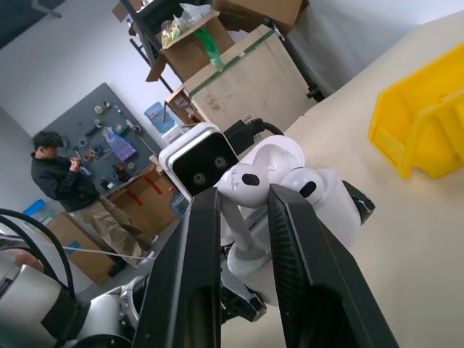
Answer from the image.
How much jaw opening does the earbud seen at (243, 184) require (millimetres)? 17 mm
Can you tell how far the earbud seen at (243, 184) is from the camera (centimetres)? 9.5 cm
